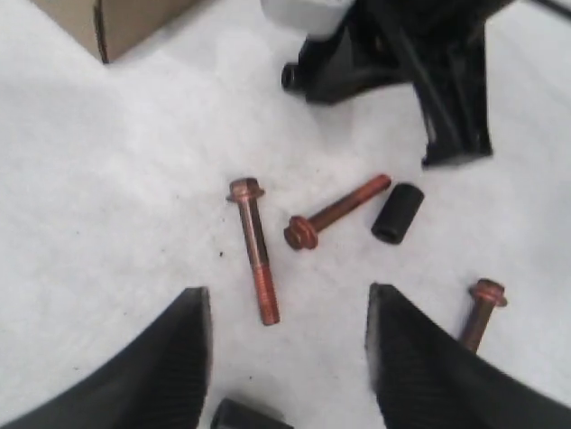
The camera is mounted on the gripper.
As far as I can tell, the black sleeve at [397, 211] is 22.8 cm from the camera.
Looking through the camera, the spot at pixel [290, 44] is about 25.0 cm away.
Depth-wise, of the spot at pixel [161, 369] and the spot at pixel [488, 333], the nearer is the spot at pixel [161, 369].
Looking through the camera, the spot at pixel [93, 331] is about 18.8 cm away.
